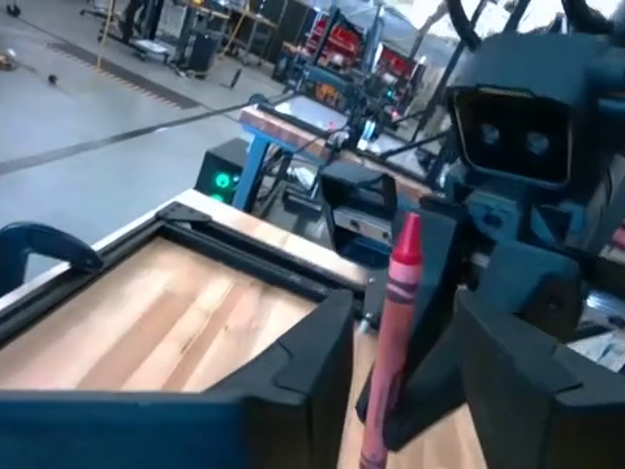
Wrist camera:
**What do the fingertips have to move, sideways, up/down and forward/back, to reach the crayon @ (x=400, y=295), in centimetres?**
left: 0.2 centimeters; up: 0.3 centimeters; forward: 0.4 centimeters

